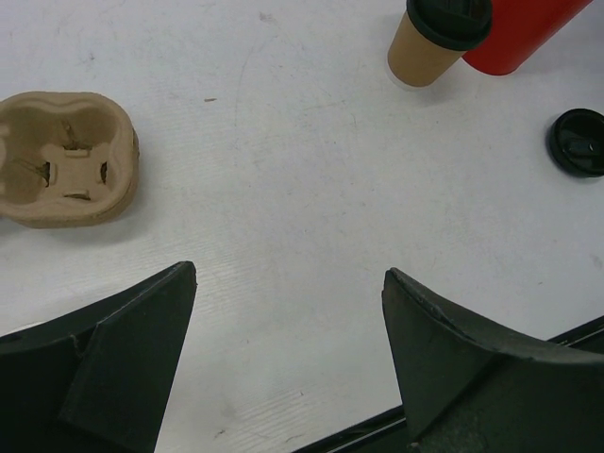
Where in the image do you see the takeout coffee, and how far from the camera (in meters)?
(429, 42), 0.359 meters

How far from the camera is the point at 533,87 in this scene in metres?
0.48

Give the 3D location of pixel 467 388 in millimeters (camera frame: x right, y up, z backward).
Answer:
(33, -31, -72)

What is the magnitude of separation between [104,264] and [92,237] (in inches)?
1.09

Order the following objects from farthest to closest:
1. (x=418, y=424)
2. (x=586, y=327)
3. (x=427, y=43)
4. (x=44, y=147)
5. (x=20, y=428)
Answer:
(x=586, y=327) → (x=427, y=43) → (x=44, y=147) → (x=418, y=424) → (x=20, y=428)

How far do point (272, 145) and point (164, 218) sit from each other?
13.1cm

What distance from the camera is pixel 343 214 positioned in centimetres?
38.2

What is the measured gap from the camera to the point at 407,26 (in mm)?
372

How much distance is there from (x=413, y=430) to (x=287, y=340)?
24.2 cm

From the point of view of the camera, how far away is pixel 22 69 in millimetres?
356

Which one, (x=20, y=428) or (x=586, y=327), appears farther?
(x=586, y=327)

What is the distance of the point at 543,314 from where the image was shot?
39.7cm

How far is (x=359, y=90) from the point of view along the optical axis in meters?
0.43

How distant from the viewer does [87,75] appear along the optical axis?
1.207ft

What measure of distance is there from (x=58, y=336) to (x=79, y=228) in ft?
0.97

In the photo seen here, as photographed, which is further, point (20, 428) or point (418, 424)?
point (418, 424)

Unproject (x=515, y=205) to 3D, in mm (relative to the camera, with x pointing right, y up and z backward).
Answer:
(250, 30, -426)

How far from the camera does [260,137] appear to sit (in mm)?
387
